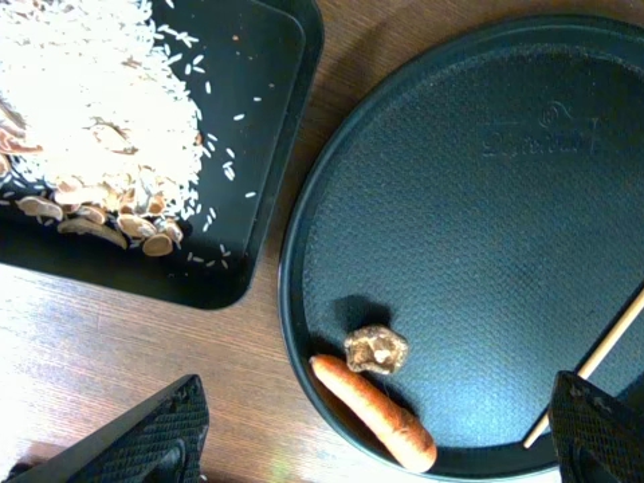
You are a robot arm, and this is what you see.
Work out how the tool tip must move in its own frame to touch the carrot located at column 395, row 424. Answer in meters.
0.010 metres to the right, 0.195 metres down, 0.163 metres forward
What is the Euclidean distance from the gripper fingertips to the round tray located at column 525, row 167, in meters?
about 0.248 metres
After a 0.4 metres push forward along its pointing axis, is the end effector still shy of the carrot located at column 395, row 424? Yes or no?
no
